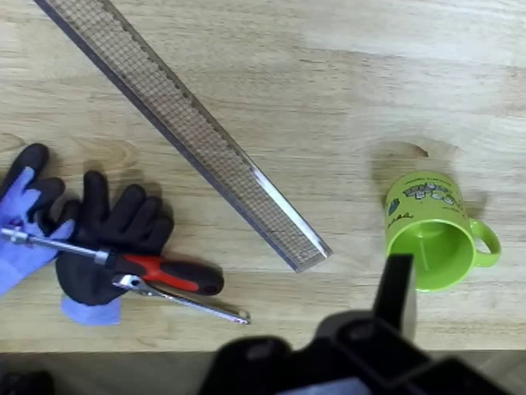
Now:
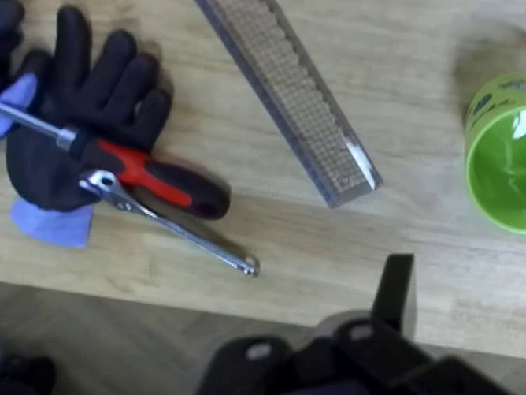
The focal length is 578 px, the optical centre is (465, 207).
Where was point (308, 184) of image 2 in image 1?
[278, 259]
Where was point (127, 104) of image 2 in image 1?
[141, 228]
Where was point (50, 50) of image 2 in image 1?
[79, 198]
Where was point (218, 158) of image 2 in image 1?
[210, 250]
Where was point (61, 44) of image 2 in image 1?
[87, 194]
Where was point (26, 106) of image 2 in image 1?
[67, 238]
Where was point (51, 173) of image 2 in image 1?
[91, 280]
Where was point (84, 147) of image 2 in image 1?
[115, 262]
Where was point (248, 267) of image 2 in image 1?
[242, 320]
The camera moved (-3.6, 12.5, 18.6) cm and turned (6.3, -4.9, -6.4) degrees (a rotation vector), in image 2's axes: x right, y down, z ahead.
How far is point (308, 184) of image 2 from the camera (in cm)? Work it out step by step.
Match in image 1: (278, 259)
Lens distortion: small
Corrected for the turn = (278, 259) rotated by (-6.3, 4.9, 6.4) degrees = (321, 303)
Shift in y = 303 - 184 = 119 px
Pixels from centre = 303 - 207 = 96 px
Depth = (focal length × move down - pixels from centre × move ahead) / shift = (578 × 12.5 - 96 × 18.6) / 119 = (7225 - 1785.6) / 119 = 5439.4 / 119 = 45.7 cm
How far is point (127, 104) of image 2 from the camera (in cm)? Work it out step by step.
Match in image 1: (141, 228)
Lens distortion: small
Corrected for the turn = (141, 228) rotated by (-6.3, 4.9, 6.4) degrees = (197, 257)
Shift in y = 257 - 104 = 153 px
Pixels from centre = 257 - 207 = 50 px
Depth = (focal length × move down - pixels from centre × move ahead) / shift = (578 × 12.5 - 50 × 18.6) / 153 = (7225 - 930) / 153 = 6295 / 153 = 41.1 cm
